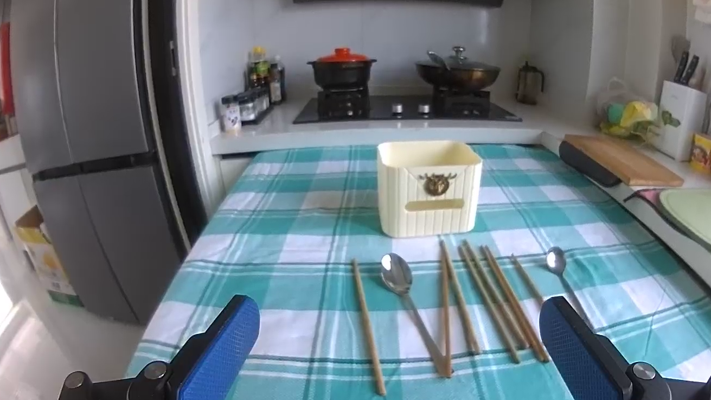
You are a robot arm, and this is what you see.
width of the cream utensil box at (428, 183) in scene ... 0.163 metres
